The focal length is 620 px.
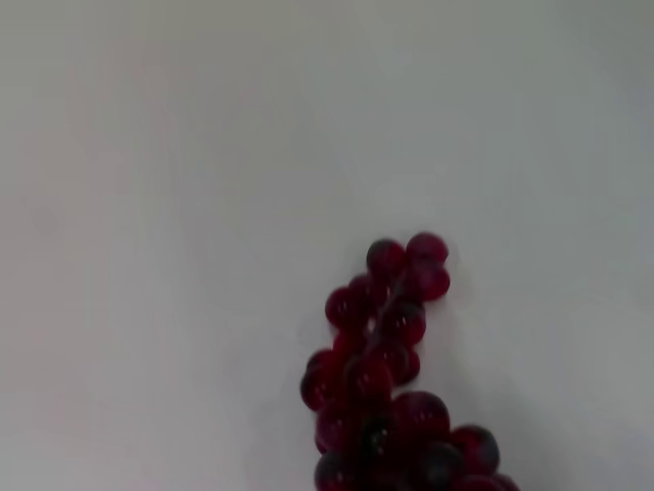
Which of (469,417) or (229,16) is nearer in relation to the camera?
(469,417)

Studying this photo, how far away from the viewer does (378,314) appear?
0.246 m

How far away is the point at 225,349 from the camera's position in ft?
0.886

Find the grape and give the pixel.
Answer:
[421, 414]

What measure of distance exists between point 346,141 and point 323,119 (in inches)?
0.70

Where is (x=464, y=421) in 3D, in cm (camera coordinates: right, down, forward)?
(5.6, 6.7, 24.2)

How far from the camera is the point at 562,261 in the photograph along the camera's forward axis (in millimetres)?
259

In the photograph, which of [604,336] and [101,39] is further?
[101,39]

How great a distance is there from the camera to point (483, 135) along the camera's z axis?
28.5 centimetres

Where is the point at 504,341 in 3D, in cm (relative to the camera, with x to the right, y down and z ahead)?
(7.4, 3.7, 25.2)

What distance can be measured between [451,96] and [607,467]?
0.559 feet

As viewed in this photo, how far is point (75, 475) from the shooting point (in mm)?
259

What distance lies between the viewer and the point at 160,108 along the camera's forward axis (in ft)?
1.056

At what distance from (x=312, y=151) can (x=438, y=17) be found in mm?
94

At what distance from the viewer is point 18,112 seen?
0.341m

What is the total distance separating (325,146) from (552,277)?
11.8 cm

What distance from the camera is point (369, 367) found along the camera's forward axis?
0.214 m
